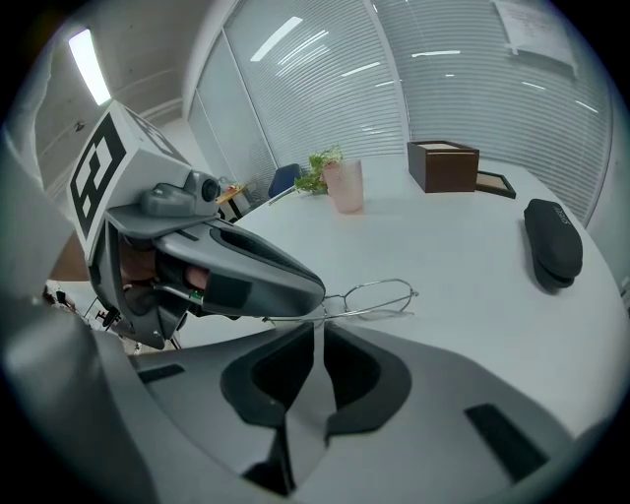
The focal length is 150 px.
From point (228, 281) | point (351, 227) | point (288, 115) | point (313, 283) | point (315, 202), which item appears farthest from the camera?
point (288, 115)

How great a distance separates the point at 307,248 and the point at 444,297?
0.206 metres

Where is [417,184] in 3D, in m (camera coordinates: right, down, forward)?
(0.256, -0.172, 0.329)

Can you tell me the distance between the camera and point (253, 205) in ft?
7.070

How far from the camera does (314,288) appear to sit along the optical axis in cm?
9.9

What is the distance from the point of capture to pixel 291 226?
342mm

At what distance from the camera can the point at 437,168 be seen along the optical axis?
0.789ft

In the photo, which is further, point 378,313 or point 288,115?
point 288,115

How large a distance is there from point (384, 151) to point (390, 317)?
2.771 ft

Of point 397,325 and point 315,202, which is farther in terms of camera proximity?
point 315,202

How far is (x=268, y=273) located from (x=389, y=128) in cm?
87.3

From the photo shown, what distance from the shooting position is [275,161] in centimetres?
122.3

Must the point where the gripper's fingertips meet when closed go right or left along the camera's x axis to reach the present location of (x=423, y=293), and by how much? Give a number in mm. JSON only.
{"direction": "right", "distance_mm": 115}

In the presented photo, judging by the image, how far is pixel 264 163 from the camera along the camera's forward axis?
1343 mm

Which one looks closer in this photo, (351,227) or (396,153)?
(351,227)

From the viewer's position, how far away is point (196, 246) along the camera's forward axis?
6.3 cm

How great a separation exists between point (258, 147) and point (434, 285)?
1670 millimetres

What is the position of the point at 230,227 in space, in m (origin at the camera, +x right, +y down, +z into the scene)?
(-0.076, -0.019, 0.116)

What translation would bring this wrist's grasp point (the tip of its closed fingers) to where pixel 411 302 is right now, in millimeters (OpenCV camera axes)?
(100, -1, 25)

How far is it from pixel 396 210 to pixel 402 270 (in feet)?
0.502

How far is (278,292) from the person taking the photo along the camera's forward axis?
8.2cm

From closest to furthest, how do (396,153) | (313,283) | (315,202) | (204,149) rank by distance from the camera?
(313,283) → (315,202) → (396,153) → (204,149)

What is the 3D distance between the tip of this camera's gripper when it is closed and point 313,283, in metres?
0.031

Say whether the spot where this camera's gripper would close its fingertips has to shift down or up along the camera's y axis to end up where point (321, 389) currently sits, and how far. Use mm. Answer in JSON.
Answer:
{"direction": "down", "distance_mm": 63}

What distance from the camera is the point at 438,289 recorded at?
5.08 inches

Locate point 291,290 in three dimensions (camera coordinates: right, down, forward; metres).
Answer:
(-0.017, 0.024, 0.087)

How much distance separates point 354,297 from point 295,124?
46.48 inches
